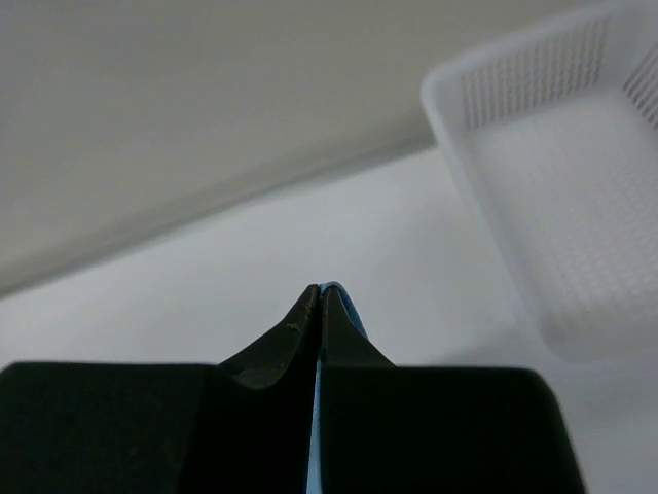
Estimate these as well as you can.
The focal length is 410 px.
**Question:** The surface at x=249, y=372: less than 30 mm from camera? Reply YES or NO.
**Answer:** NO

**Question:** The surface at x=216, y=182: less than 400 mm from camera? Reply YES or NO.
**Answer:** NO

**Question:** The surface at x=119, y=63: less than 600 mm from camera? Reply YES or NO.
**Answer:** YES

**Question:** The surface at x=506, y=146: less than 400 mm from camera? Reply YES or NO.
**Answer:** NO

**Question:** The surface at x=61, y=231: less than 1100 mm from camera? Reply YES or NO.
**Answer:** YES

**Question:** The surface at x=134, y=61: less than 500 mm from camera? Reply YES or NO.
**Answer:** YES

